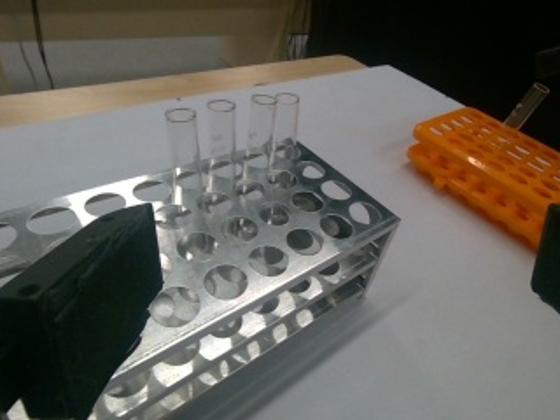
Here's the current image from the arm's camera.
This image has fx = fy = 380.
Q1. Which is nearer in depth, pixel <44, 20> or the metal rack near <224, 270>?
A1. the metal rack near <224, 270>

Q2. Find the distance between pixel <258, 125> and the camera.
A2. 22.6 cm

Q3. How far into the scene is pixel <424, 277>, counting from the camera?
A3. 28.8 cm

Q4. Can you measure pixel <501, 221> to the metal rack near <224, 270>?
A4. 29.1 cm

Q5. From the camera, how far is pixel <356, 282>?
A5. 25.0 cm

